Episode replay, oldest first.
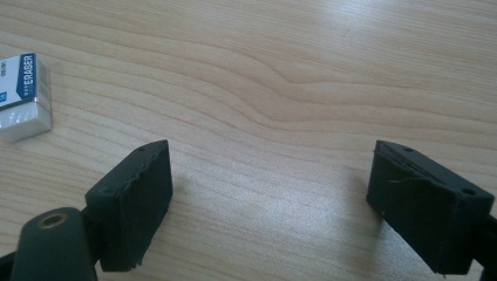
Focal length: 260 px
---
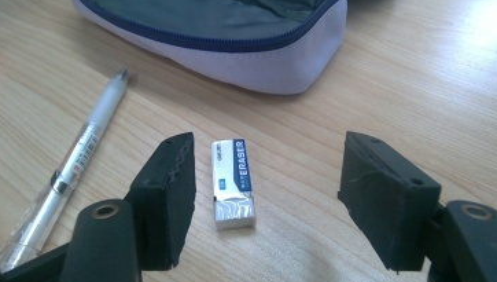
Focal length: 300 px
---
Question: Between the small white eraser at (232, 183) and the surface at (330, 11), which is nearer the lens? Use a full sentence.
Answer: Of the surface at (330, 11) and the small white eraser at (232, 183), the lower depth value goes to the small white eraser at (232, 183).

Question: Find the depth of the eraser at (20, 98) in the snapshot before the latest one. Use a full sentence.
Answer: The z-distance from the camera to the eraser at (20, 98) in the snapshot before the latest one is 0.111 m.

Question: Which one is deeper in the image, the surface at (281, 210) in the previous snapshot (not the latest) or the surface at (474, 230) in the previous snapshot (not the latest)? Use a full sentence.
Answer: Of the surface at (474, 230) in the previous snapshot (not the latest) and the surface at (281, 210) in the previous snapshot (not the latest), the more remote from the camera is the surface at (281, 210) in the previous snapshot (not the latest).

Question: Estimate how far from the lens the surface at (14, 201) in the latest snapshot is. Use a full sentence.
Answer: The surface at (14, 201) in the latest snapshot lies at roughly 0.146 m from the camera.

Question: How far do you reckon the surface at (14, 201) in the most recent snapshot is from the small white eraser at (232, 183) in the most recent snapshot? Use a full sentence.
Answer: The small white eraser at (232, 183) in the most recent snapshot lies at a distance from the surface at (14, 201) in the most recent snapshot of about 0.111 m.

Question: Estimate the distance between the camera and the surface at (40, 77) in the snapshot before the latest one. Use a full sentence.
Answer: From the lens, the surface at (40, 77) in the snapshot before the latest one is about 0.121 m away.

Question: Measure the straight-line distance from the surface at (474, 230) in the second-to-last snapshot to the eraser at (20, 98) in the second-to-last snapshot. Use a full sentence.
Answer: Between the surface at (474, 230) in the second-to-last snapshot and the eraser at (20, 98) in the second-to-last snapshot, the distance is 0.166 m.

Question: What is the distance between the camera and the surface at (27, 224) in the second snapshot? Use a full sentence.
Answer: The z-distance from the camera to the surface at (27, 224) in the second snapshot is 0.129 m.

